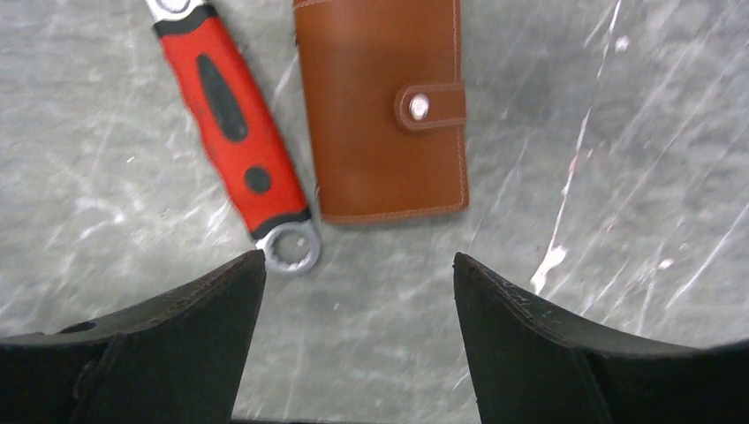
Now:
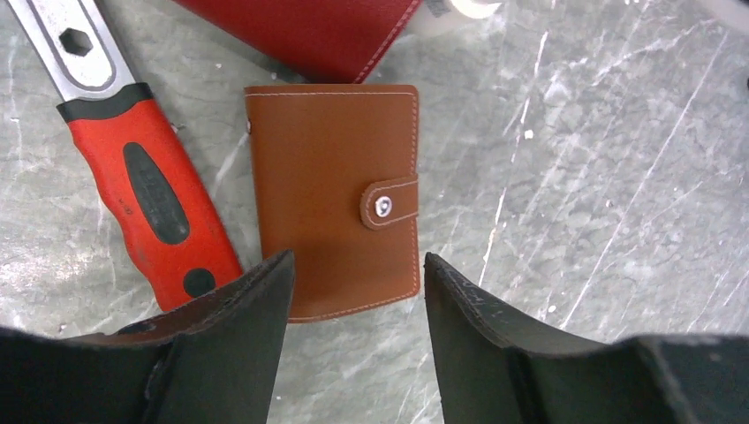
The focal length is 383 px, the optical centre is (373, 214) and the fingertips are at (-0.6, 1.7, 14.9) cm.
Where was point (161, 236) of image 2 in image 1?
[225, 135]
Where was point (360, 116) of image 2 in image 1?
[394, 13]
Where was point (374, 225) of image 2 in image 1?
[411, 129]
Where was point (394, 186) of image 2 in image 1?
[431, 88]
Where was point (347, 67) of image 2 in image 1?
out of view
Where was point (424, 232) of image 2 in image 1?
[485, 154]
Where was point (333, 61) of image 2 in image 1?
out of view
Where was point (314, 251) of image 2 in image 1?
[352, 152]
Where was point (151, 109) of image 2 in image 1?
[216, 25]
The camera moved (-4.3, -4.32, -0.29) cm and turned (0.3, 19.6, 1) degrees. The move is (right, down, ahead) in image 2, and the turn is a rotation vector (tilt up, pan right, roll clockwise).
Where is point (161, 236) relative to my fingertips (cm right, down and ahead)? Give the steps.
In image 1: (225, 135)
Lens distortion: small
Corrected for the turn = (225, 135) rotated by (-0.3, -19.6, -1) degrees = (42, 124)
Shift in x = 42 - 161 = -119 px
Pixels from centre = 42 - 373 = -331 px
Depth = (focal length * move right - pixels from centre * move ahead) / shift = (383 * (-4.3) - (-331) * (-0.29)) / (-119) = (-1646.9 - 95.99) / (-119) = -1742.89 / (-119) = 14.6 cm
Right of the camera = (x - centre x) * depth / focal length = (161 - 373) * 14.6 / 383 = -8.1 cm
Down from the camera = (y - centre y) * depth / focal length = (236 - 214) * 14.6 / 383 = 0.8 cm
Offset = (right, down, depth) - fingertips = (-8.1, 0.8, 14.6) - (-0.6, 1.7, 14.9) = (-7.5, -0.9, -0.3) cm
Would the fingertips close on that exact spot? no
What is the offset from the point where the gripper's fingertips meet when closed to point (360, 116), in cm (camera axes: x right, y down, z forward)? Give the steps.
In image 1: (394, 13)
Lens distortion: small
Corrected for the turn = (394, 13) rotated by (-0.3, -19.6, -1) degrees = (256, 8)
Shift in y = 8 - 116 = -108 px
Pixels from centre = 8 - 214 = -206 px
Depth = (focal length * move down - pixels from centre * move ahead) / shift = (383 * (-4.32) - (-206) * (-0.29)) / (-108) = (-1654.56 - 59.74) / (-108) = -1714.3 / (-108) = 15.9 cm
Right of the camera = (x - centre x) * depth / focal length = (360 - 373) * 15.9 / 383 = -0.5 cm
Down from the camera = (y - centre y) * depth / focal length = (116 - 214) * 15.9 / 383 = -4.1 cm
Offset = (right, down, depth) - fingertips = (-0.5, -4.1, 15.9) - (-0.6, 1.7, 14.9) = (0.1, -5.8, 1.0) cm
Would the fingertips close on that exact spot? no
